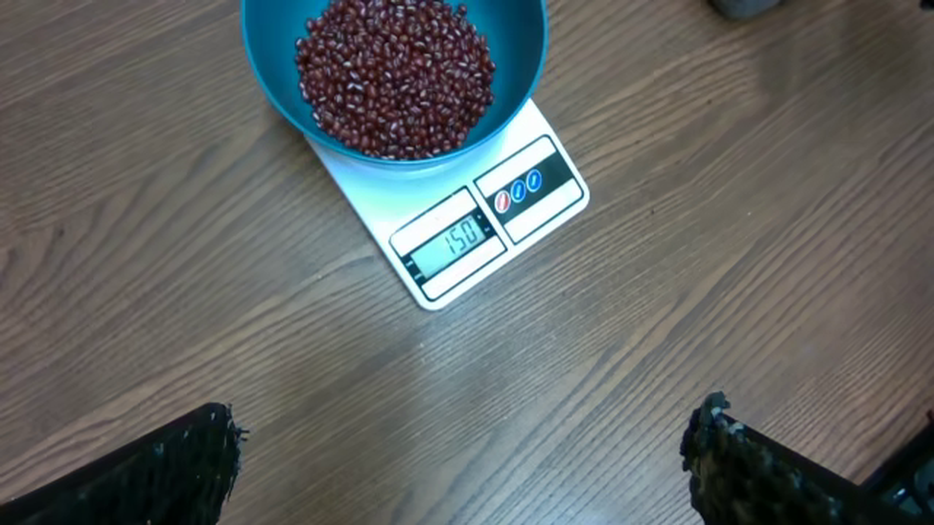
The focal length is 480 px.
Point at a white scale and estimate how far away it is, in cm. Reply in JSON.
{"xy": [456, 216], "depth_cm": 33.4}
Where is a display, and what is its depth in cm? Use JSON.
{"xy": [442, 250], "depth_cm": 33.2}
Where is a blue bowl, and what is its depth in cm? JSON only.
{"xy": [523, 44], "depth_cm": 29.2}
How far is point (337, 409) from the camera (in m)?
0.328
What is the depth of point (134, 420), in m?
0.310
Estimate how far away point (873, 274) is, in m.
0.398
